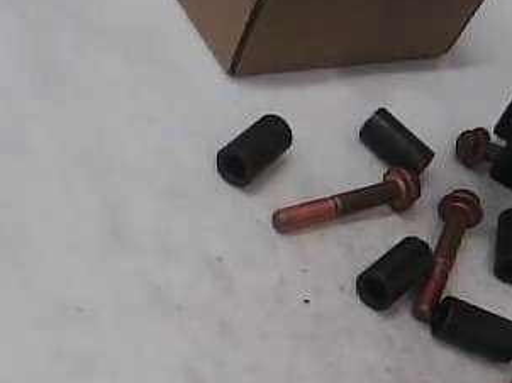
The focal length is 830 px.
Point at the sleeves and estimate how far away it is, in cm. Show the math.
Position in the image: (392, 270)
Endpoints: (381, 256), (410, 291)
Size in pixels = sqrt((410 - 381)^2 + (291 - 256)^2) = 45 px
True size: about 1.8 cm
Distance = focal length * true size / size in pixels = 830 * 1.8 / 45 = 33.2 cm
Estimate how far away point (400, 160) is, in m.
0.376
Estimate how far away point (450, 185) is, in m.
0.397
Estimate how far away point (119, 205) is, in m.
0.305
